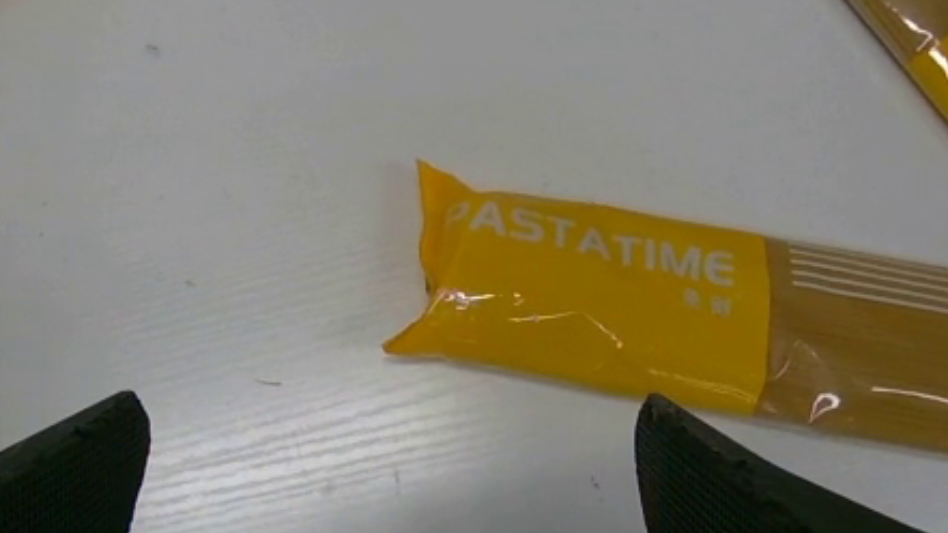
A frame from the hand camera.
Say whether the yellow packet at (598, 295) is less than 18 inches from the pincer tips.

yes

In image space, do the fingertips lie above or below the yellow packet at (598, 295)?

below

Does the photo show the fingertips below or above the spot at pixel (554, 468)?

above

